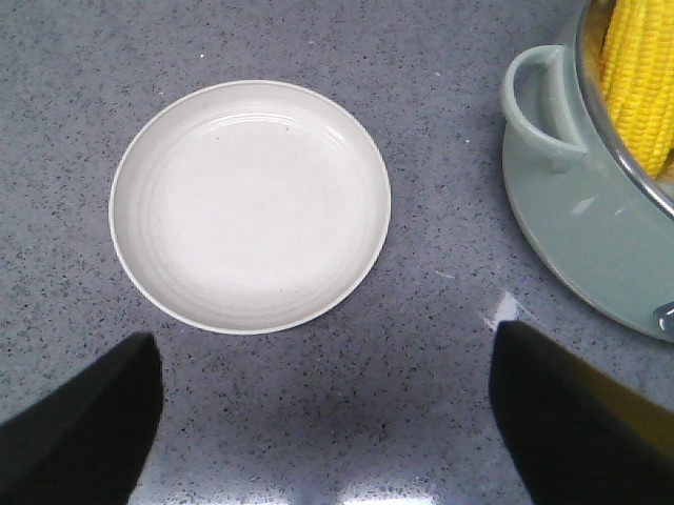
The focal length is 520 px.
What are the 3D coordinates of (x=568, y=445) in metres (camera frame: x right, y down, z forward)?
(0.041, 0.037, 0.090)

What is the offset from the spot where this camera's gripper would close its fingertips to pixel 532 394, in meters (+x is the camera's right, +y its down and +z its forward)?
(0.040, 0.002, -0.019)

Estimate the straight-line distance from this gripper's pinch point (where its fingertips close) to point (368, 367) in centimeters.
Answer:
24.0

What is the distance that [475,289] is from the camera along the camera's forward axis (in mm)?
373

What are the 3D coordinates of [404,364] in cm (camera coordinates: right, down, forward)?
(5.3, 9.0, 35.2)

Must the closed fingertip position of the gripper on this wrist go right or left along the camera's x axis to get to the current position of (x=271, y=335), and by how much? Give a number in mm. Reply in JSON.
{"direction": "left", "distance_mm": 37}

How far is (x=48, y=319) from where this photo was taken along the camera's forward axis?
35.7 centimetres

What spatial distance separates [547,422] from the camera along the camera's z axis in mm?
97

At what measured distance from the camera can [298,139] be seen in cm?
40.3

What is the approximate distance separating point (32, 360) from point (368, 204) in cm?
24.8

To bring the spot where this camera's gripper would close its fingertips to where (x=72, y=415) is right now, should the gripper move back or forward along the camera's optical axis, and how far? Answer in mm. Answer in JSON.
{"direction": "back", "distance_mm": 37}

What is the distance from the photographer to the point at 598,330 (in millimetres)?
364

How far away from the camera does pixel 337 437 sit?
33.4cm

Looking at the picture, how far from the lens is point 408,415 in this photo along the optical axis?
13.39 inches

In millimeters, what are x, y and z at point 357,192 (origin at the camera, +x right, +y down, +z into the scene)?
(24, -28, 384)

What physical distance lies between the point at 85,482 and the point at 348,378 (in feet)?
0.897

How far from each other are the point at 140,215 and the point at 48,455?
311mm

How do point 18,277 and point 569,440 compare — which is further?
point 18,277

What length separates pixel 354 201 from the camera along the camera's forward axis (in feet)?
1.254

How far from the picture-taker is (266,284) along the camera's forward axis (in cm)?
36.2

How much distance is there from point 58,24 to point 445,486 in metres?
0.469

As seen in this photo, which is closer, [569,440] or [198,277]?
[569,440]

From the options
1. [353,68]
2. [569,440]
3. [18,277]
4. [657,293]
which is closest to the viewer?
[569,440]

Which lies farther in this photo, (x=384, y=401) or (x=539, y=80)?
(x=384, y=401)

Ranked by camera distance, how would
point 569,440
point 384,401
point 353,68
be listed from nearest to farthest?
point 569,440 → point 384,401 → point 353,68

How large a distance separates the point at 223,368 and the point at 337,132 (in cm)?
19.0

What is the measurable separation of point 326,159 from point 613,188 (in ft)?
0.644
